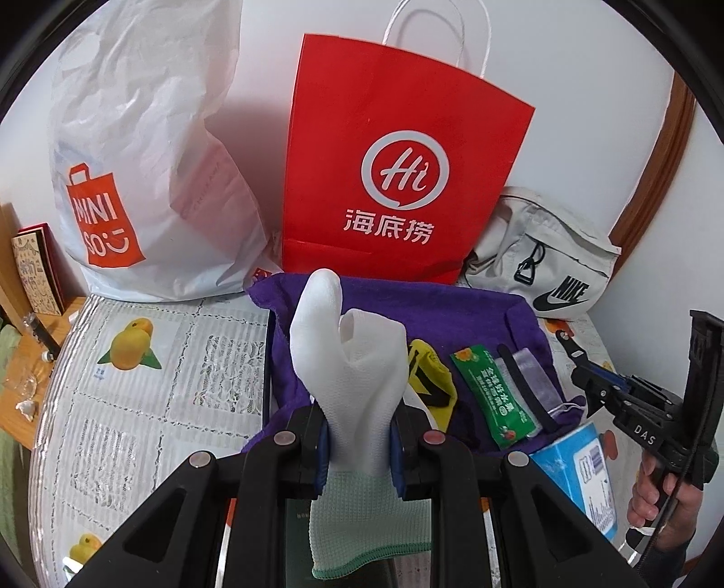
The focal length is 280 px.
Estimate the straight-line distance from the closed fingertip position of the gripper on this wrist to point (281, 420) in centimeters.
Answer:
10.7

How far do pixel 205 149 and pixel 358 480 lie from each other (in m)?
0.237

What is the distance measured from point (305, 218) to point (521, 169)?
357mm

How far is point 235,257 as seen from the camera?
10.37 inches

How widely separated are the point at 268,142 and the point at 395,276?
237mm

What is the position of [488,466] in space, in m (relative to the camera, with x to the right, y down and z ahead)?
(0.040, 0.047, 0.069)

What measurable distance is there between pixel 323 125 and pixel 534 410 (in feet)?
1.217

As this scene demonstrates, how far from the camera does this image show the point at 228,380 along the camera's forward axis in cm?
23.2

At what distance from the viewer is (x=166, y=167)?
13.8cm

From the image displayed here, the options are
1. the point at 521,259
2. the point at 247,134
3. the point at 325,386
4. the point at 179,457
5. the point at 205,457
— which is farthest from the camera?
the point at 521,259

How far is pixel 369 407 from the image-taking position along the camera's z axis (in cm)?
9.8

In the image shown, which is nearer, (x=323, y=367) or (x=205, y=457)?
(x=205, y=457)

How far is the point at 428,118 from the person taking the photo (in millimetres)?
196

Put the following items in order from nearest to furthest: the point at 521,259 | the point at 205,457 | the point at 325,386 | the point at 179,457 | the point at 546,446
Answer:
the point at 205,457 → the point at 325,386 → the point at 179,457 → the point at 546,446 → the point at 521,259

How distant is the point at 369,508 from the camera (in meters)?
0.092

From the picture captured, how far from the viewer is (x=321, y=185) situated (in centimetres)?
24.8

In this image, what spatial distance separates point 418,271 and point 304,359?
10.28 inches

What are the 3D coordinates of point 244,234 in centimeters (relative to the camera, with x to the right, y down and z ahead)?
(-11.6, -8.2, 26.1)

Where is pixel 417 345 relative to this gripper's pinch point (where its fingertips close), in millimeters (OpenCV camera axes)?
(56, -5, 126)

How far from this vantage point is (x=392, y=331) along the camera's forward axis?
4.66 inches

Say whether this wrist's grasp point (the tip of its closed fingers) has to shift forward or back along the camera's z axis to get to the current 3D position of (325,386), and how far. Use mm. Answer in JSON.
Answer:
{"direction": "back", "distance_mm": 33}

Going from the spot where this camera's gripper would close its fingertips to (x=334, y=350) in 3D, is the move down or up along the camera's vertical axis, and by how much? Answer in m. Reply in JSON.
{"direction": "up", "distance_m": 0.021}

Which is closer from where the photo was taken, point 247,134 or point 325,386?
point 325,386

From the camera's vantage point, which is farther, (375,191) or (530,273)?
(530,273)

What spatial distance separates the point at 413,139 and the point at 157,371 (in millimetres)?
323

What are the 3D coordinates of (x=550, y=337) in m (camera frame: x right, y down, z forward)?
(0.321, 0.039, 0.382)

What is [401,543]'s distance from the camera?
92 mm
